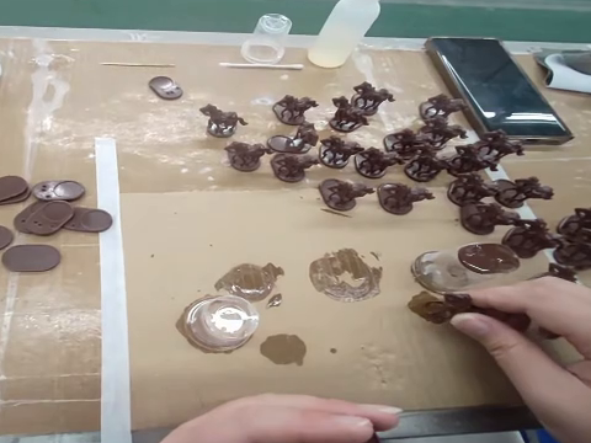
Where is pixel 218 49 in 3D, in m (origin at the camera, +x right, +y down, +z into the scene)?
(-0.071, -0.214, 0.364)

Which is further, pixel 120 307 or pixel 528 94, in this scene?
pixel 528 94

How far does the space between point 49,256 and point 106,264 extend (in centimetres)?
3.7

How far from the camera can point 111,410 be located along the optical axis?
18.2 cm

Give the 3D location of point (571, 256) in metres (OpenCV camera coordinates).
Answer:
(0.178, 0.031, 0.338)

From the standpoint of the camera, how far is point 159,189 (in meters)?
0.260

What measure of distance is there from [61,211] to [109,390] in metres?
0.143

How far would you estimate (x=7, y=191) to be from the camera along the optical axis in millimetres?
216

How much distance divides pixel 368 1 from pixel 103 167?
0.270 meters

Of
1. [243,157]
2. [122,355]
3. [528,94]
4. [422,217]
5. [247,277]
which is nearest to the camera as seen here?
[122,355]

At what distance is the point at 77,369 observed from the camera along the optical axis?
18.5cm

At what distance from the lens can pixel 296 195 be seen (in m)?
0.296

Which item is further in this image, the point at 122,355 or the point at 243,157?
the point at 243,157

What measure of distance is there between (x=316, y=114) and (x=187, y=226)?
0.187 meters

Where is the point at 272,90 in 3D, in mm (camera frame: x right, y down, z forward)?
(-21, -154, 356)

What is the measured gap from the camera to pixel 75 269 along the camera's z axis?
21.0 cm

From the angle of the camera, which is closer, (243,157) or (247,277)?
(247,277)

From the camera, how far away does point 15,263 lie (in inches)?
7.82

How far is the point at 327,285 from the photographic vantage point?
26.1 centimetres

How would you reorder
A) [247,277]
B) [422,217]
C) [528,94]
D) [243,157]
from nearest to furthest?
[247,277] < [243,157] < [422,217] < [528,94]

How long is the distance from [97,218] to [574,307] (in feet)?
0.837

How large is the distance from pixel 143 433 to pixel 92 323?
76mm

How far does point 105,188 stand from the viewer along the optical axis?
0.808 ft
